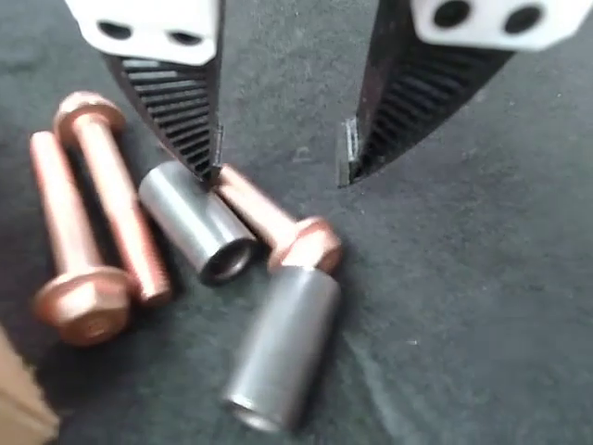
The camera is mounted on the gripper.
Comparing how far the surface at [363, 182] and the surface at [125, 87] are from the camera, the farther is the surface at [363, 182].
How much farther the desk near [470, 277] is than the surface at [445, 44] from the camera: 1.6 in.
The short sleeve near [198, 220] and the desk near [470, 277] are 3.0 in apart.
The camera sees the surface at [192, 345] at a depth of 4.1 in.
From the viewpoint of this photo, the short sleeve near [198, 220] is 4.5 in away.
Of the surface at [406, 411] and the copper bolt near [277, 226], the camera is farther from the copper bolt near [277, 226].
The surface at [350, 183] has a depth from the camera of 4.9 in.
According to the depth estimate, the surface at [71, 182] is 5.1 in from the camera.
